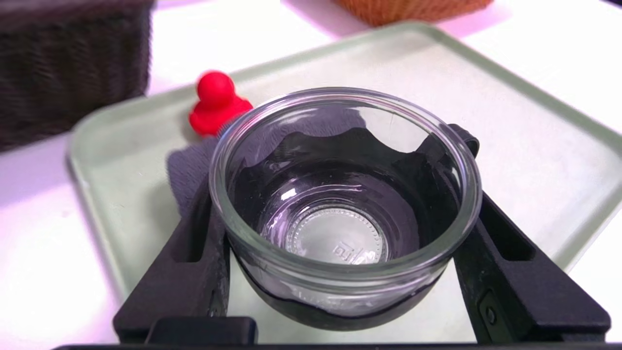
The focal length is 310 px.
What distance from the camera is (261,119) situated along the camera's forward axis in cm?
11.5

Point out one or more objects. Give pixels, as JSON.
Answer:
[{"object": "glass bowl", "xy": [340, 194]}]

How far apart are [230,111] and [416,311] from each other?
0.571 feet

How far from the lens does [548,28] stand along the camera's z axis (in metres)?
0.440

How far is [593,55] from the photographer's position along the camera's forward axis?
1.305 feet

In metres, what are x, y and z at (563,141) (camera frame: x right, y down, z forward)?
(0.226, -0.032, 0.276)

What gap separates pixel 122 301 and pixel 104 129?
127 mm

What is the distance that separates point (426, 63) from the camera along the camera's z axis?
336 millimetres

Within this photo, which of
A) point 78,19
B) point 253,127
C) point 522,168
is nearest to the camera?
point 253,127

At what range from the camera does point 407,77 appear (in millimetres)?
315

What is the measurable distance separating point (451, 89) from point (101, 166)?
308 mm

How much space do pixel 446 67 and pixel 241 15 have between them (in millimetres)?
241

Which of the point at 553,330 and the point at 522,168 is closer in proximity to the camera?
the point at 553,330

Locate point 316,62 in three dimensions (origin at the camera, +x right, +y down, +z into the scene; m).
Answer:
(0.006, -0.114, 0.311)

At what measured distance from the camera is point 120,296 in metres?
0.160

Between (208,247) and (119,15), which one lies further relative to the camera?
(119,15)

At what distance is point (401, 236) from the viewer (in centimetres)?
12.3

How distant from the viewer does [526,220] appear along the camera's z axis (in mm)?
217
